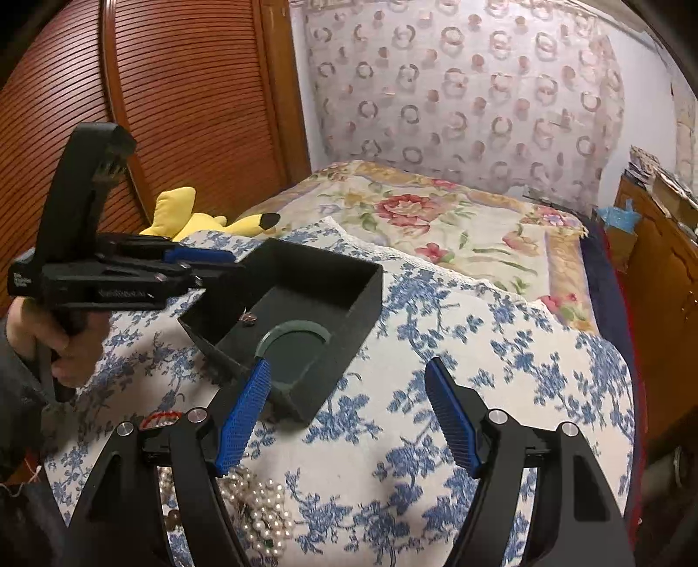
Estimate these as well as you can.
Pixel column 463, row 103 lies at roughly 1331 mm from the camera.
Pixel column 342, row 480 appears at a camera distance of 149 mm.
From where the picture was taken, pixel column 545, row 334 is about 210 mm away.
